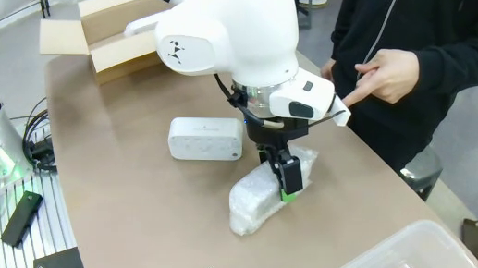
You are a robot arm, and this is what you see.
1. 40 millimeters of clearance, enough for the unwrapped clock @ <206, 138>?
no
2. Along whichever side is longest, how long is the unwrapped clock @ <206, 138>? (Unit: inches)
5.4 inches
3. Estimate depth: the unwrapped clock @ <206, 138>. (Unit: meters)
0.578 meters
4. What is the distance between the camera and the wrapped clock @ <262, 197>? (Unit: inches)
19.7 inches
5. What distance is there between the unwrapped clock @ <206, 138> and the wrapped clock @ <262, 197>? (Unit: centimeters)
16.5 centimeters
